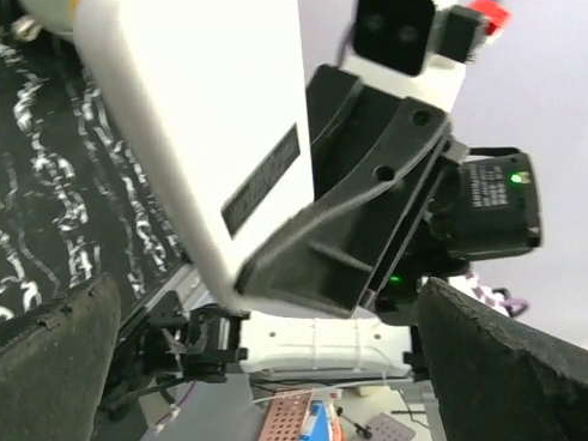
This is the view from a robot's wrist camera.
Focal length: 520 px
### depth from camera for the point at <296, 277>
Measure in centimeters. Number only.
18.9

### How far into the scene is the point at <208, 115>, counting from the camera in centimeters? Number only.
11.8

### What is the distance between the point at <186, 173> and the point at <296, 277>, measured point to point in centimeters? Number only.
8.0

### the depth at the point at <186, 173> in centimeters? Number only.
12.0

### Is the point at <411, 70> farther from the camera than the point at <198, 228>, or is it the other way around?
point at <411, 70>

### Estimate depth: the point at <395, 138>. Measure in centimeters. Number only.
21.9

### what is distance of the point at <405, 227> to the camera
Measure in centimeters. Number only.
23.8

